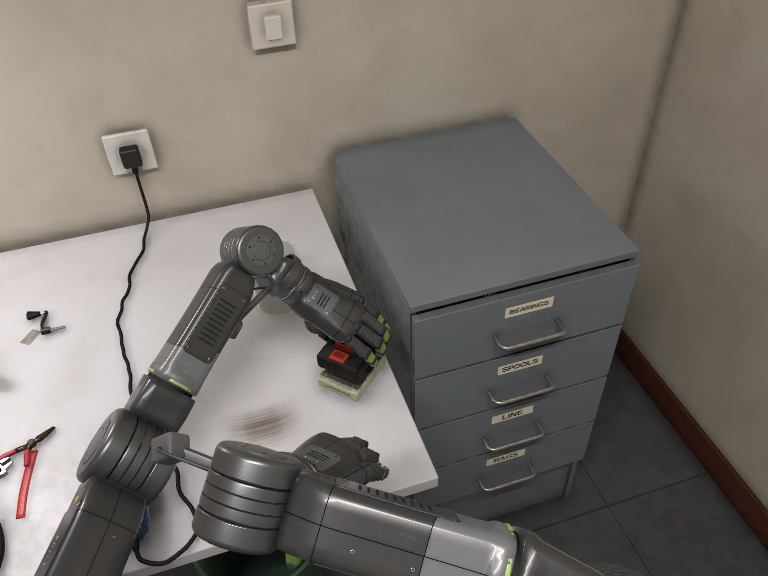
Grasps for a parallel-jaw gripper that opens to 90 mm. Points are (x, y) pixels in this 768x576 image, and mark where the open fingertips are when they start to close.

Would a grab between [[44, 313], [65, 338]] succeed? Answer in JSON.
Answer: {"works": false, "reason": "slips"}

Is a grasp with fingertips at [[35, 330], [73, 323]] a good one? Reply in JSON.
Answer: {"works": true}

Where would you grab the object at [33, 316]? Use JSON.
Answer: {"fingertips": [[42, 341], [44, 307]]}

